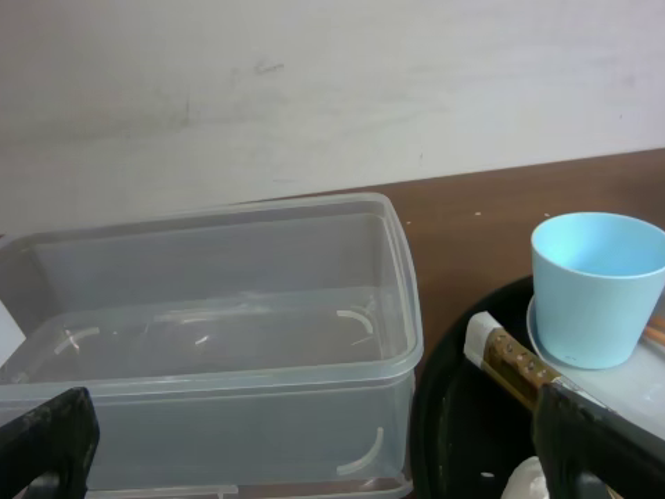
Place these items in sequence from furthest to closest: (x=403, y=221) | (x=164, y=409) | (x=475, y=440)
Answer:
(x=403, y=221), (x=475, y=440), (x=164, y=409)

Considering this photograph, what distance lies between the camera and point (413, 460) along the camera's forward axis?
246mm

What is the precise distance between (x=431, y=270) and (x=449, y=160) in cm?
24.2

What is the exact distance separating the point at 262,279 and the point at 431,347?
0.153 meters

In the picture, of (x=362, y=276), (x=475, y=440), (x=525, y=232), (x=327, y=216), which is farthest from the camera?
(x=525, y=232)

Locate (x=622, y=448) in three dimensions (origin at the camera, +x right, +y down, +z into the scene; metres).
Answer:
(0.045, 0.031, 0.070)

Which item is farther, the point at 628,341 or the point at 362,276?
the point at 362,276

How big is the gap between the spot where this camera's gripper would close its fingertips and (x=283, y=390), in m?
0.108

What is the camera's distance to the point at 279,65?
0.545 m

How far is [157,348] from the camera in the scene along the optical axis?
1.220 feet

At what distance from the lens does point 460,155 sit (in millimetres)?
619

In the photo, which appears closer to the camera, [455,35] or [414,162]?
[455,35]

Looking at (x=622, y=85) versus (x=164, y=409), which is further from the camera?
(x=622, y=85)

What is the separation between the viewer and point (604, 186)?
54.9 centimetres

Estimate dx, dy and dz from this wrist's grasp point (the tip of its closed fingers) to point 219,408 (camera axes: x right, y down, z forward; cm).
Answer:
(-4.9, 4.1, 11.4)

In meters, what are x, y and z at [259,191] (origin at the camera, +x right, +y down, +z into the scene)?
(-0.102, -0.080, 0.625)

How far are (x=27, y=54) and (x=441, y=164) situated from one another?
1.751 ft

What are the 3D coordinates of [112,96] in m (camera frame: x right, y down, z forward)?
(-0.273, -0.190, 0.548)

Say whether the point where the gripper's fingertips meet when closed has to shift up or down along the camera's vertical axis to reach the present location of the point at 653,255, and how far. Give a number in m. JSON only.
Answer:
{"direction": "up", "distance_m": 0.030}

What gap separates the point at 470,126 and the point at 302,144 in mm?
223

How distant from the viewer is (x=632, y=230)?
29.4 centimetres

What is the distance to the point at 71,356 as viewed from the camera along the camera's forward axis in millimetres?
373

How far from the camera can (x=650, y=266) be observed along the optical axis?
276 millimetres

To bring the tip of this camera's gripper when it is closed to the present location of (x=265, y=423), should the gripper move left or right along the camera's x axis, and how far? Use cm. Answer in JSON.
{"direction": "left", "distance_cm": 2.9}

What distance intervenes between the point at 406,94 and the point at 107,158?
0.400 metres

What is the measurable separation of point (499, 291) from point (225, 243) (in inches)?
8.84

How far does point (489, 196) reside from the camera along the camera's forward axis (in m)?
0.561
